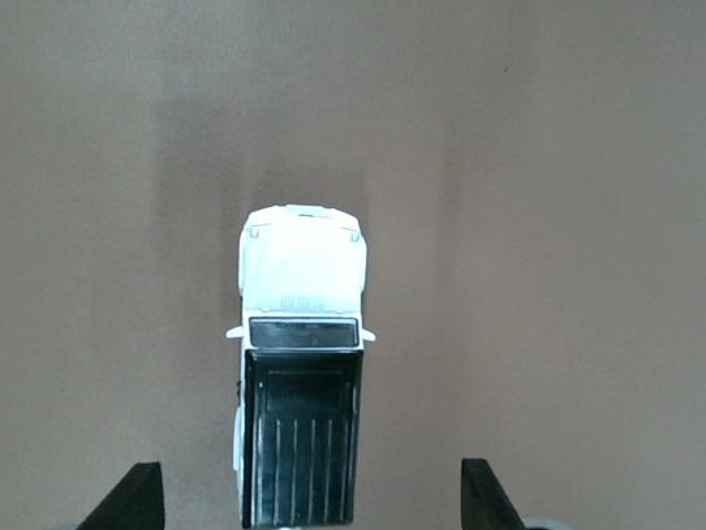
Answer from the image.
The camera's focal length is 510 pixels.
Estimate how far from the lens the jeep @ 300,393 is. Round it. 18 centimeters
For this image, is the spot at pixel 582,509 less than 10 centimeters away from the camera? nope
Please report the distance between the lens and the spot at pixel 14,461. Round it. 21 centimeters
